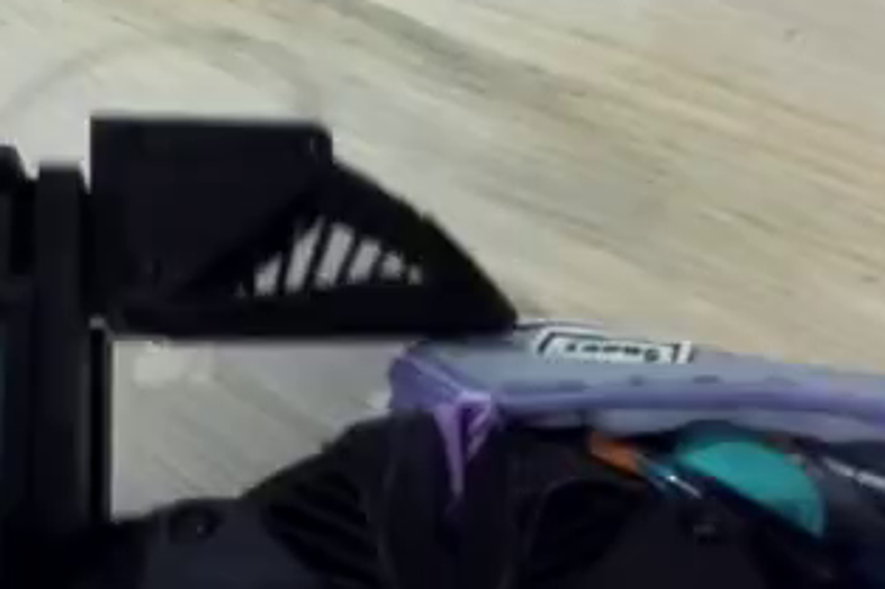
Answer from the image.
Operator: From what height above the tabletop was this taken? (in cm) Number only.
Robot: 30.8
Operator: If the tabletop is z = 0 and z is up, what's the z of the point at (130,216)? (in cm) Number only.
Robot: 13.3
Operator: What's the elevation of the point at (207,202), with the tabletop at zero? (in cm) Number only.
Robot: 12.7
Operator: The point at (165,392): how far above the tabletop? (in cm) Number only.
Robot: 0.0
